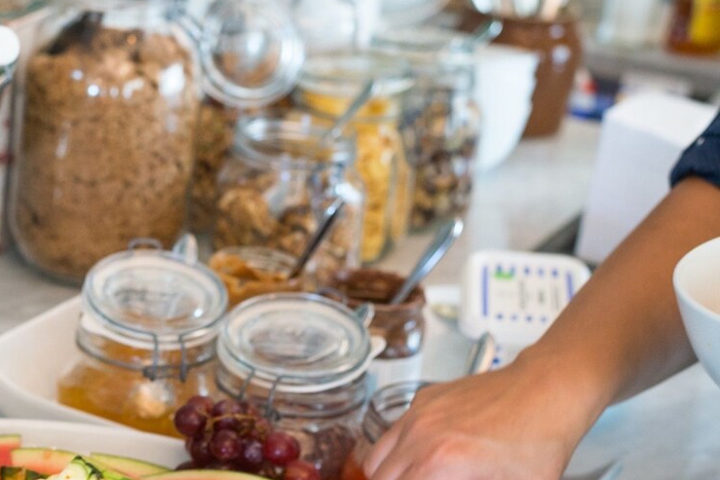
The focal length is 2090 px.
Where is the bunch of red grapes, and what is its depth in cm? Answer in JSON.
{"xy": [245, 446], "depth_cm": 115.5}
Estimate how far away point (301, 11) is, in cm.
167.6
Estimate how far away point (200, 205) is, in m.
1.581
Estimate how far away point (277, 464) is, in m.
1.155
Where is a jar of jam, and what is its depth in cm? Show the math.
Location: (300, 370)
Endpoints: (253, 298), (349, 452)
Span in pixels = √((349 − 253)² + (452 − 298)²) = 181 px
Real span ≈ 10.5 cm
Depth = focal length × real span ÷ span in pixels = 2090 × 10.5 ÷ 181 = 121.2 cm
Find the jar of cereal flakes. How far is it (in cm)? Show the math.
Location: (289, 188)
Endpoints: (237, 124), (356, 260)
Span in pixels = √((356 − 237)² + (260 − 124)²) = 181 px
Real span ≈ 12.7 cm
Depth = focal length × real span ÷ span in pixels = 2090 × 12.7 ÷ 181 = 146.6 cm
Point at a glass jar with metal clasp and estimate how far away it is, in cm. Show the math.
Location: (145, 337)
Endpoints: (114, 419), (176, 253)
Span in pixels = √((176 − 114)² + (419 − 253)²) = 177 px
Real span ≈ 10.6 cm
Depth = focal length × real span ÷ span in pixels = 2090 × 10.6 ÷ 177 = 125.2 cm
